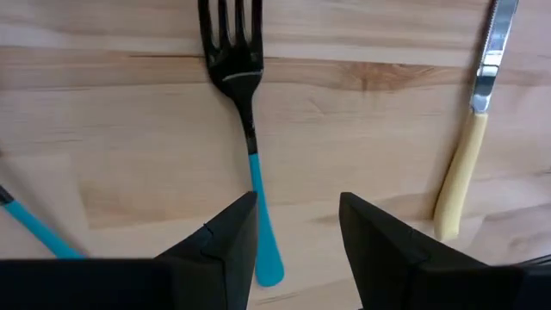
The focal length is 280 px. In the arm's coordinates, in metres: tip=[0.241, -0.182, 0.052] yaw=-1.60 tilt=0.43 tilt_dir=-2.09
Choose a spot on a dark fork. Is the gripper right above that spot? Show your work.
Dark fork: at (244, 112)
Going straight down, the gripper lands at: (259, 144)
Error right in the picture ≈ -0.008 m
Error up in the picture ≈ 0.021 m
Picture right, in the arm's axes = (cos(yaw), sin(yaw)) = (cos(-1.60), sin(-1.60)) = (-0.029, -1.000)
Picture up, in the arm's axes = (-sin(yaw), cos(yaw)) = (1.000, -0.029)
Move = error right × picture right + error up × picture up = -0.008 × (-0.029, -1.000) + 0.021 × (1.000, -0.029) = (0.021, 0.007) m
Target = tip + move = (0.241, -0.182) + (0.021, 0.007) = (0.262, -0.175) m
Length of the move = √(0.021² + 0.007²) = 0.022 m
Lined up (within 0.02 m)? 0.022 ≥ 0.02, so no
